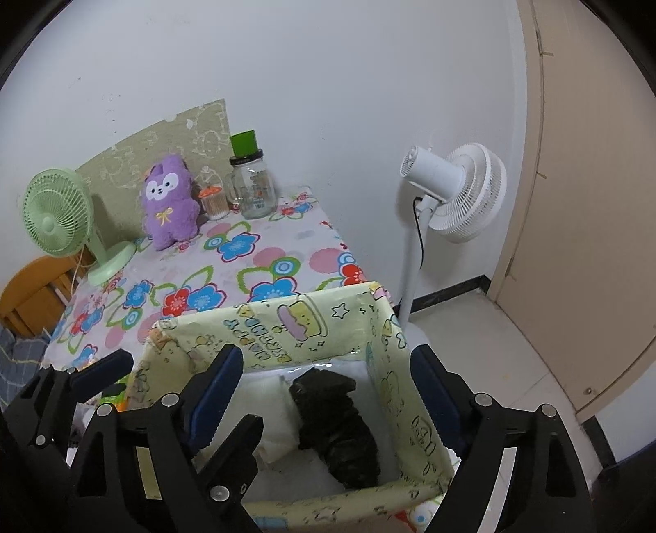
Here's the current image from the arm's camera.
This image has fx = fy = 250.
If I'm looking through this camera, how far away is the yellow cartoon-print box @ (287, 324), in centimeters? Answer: 19.7 centimeters
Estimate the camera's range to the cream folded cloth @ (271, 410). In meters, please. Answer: 0.183 meters
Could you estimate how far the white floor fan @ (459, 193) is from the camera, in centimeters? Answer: 53.9 centimeters
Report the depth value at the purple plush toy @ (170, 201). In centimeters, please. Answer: 46.2 centimeters
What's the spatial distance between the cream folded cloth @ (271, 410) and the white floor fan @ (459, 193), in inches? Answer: 24.1 inches
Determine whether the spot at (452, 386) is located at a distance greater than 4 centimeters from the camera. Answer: yes
